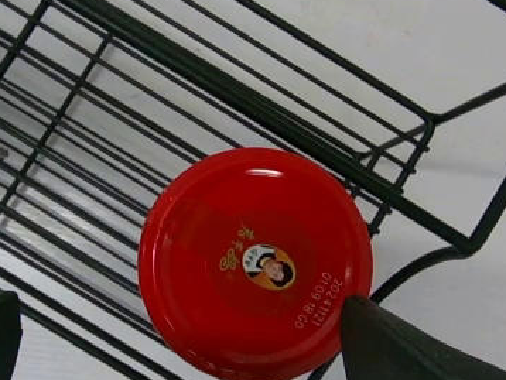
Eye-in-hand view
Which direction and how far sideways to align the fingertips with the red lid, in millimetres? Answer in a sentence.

The horizontal offset in the image from the tool tip to the red lid is 22 mm to the right.

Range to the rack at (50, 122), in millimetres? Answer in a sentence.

Along the camera's viewing axis, the rack is 422 mm out.

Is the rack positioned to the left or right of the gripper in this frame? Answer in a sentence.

In the photo, the rack is found to the left of the gripper.

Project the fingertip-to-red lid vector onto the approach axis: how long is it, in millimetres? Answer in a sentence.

Looking down the gripper's axis, the fingertips are behind the red lid by 14 mm.

